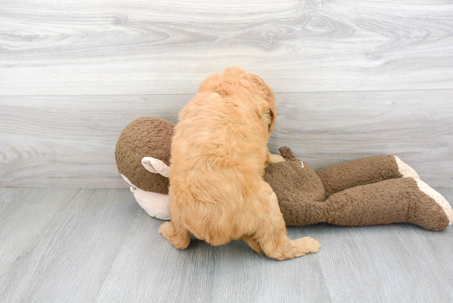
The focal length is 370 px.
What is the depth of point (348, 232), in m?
0.678
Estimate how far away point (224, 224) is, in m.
0.560
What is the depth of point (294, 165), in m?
0.715
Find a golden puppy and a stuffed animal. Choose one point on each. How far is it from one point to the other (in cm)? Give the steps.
Golden puppy: pixel (228, 169), depth ≈ 55.7 cm
Stuffed animal: pixel (147, 163), depth ≈ 65.0 cm
Difference across the image ≈ 14.1 cm
Depth difference = 65.0 − 55.7 = 9.3 cm
Straight-line distance = √(difference across the image² + depth difference²) = √(14.1² + 9.3²) = 16.9 cm
